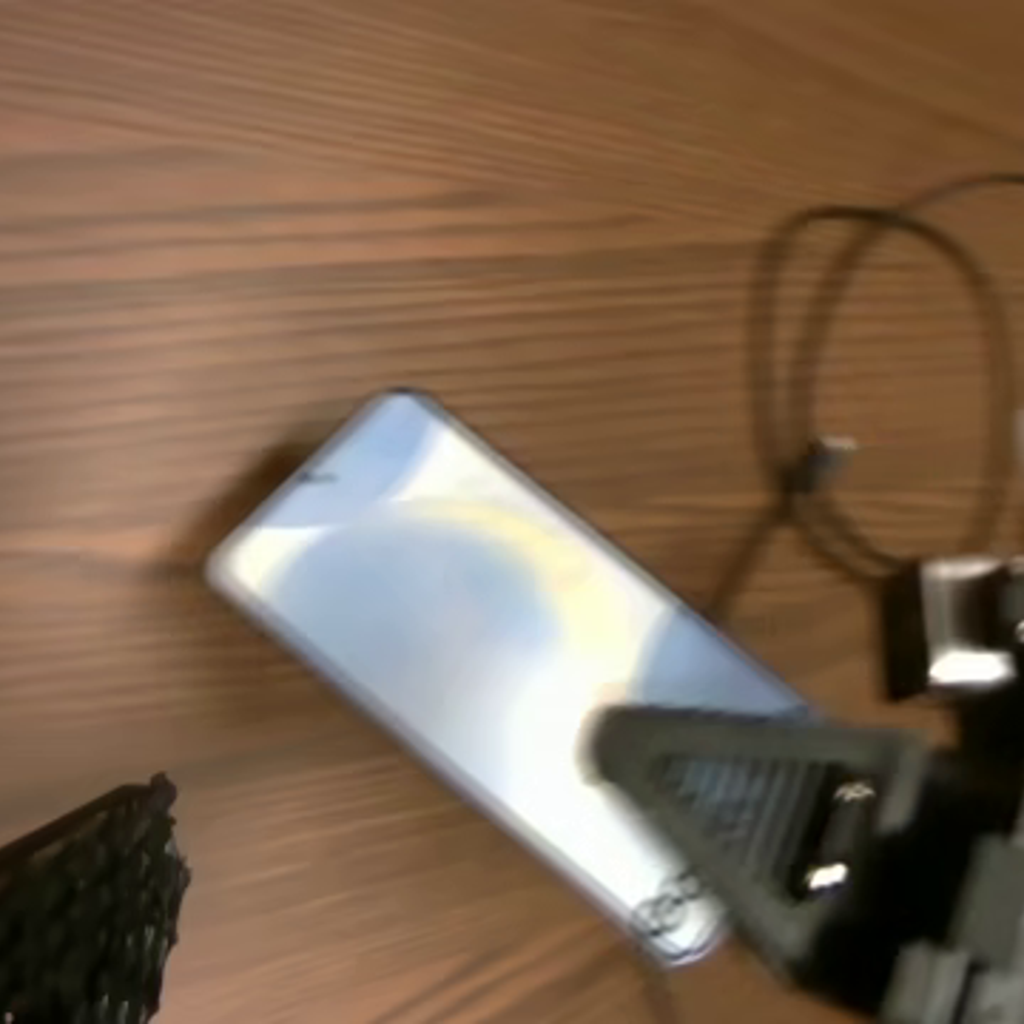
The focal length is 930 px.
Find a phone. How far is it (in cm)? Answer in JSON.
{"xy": [445, 593], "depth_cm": 24.2}
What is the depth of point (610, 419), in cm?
37.9
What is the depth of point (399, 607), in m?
0.24
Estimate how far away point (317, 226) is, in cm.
31.1
